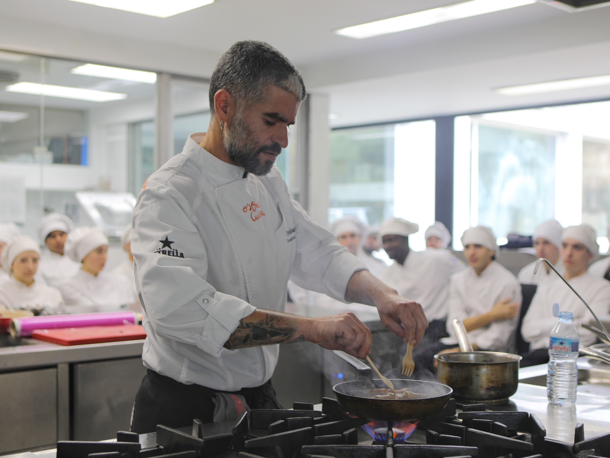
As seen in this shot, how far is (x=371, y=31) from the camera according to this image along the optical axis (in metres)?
5.61

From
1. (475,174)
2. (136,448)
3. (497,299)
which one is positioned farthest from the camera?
(475,174)

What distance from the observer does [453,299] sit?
488cm

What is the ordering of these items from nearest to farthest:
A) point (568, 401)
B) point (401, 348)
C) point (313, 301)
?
point (568, 401)
point (401, 348)
point (313, 301)

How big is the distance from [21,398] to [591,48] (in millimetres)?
4680

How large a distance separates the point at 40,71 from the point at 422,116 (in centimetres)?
461

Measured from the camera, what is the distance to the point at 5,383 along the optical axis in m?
2.28

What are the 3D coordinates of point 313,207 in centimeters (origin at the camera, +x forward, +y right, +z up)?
(705, 8, 22)

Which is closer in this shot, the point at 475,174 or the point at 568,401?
the point at 568,401

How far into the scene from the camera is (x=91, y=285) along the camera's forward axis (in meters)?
5.18

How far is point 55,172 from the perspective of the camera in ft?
18.8

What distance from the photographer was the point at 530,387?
5.67 feet

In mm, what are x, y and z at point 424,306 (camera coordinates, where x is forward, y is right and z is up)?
(5219, 901, -585)

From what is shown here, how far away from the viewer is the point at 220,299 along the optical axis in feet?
4.29

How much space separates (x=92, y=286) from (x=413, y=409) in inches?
173

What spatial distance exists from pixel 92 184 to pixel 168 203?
186 inches

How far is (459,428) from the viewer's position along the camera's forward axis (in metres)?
1.19

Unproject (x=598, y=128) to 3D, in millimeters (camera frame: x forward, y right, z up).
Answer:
(8963, 3787, 1301)

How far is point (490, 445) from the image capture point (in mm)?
1114

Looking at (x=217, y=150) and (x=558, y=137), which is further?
(x=558, y=137)

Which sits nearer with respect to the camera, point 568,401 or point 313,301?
point 568,401

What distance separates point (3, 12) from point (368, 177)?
18.0 feet

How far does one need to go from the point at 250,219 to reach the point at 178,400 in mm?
433
